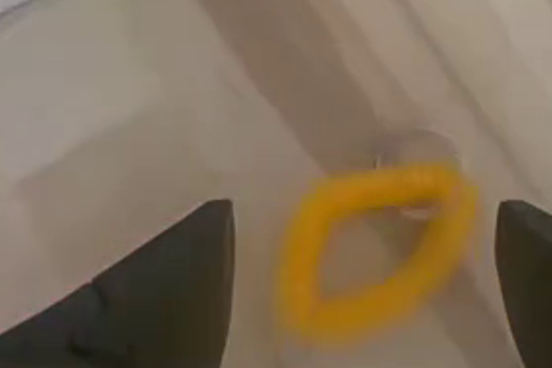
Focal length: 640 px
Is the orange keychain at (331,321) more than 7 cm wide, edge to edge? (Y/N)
N
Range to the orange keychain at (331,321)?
0.16 m
